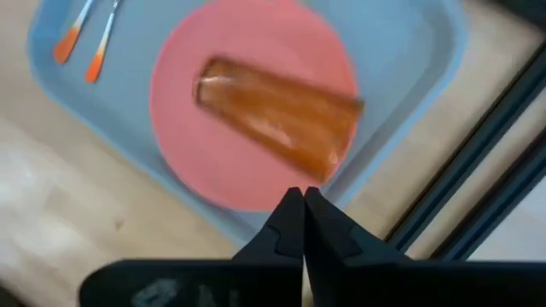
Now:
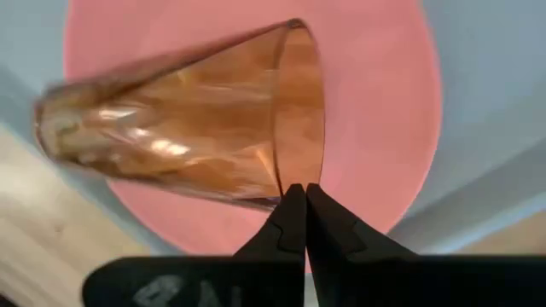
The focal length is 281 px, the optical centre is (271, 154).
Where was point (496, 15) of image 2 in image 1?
[364, 23]
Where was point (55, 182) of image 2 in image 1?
[121, 180]
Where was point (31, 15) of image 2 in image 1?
[123, 66]
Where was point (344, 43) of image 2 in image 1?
[298, 45]
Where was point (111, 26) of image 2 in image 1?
[175, 59]
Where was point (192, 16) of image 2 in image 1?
[220, 47]
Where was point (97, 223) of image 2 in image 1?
[150, 208]
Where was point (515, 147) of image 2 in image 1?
[397, 83]
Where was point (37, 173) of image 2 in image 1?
[107, 175]
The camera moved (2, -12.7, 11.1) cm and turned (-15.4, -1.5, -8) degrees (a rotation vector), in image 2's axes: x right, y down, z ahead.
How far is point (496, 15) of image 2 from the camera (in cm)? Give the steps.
Same point in image 1: (364, 23)
Lens distortion: small
With the camera's turn undone = (364, 23) rotated by (15.4, 1.5, 8) degrees = (417, -68)
Parallax in y = -68 - 15 = -83 px
Pixels from centre = -68 - 154 = -222 px
Depth = (focal length × move down - pixels from centre × move ahead) / parallax = (281 × (-12.7) - (-222) × 11.1) / (-83) = (-3568.7 - (-2464.2)) / (-83) = -1104.5 / (-83) = 13.3 cm
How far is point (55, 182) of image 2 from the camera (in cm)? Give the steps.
Same point in image 1: (121, 180)
Lens distortion: small
With the camera's turn undone = (121, 180) rotated by (15.4, 1.5, 8) degrees = (130, 83)
Parallax in y = 83 - 182 = -99 px
Pixels from centre = 83 - 154 = -71 px
Depth = (focal length × move down - pixels from centre × move ahead) / parallax = (281 × (-12.7) - (-71) × 11.1) / (-99) = (-3568.7 - (-788.1)) / (-99) = -2780.6 / (-99) = 28.1 cm
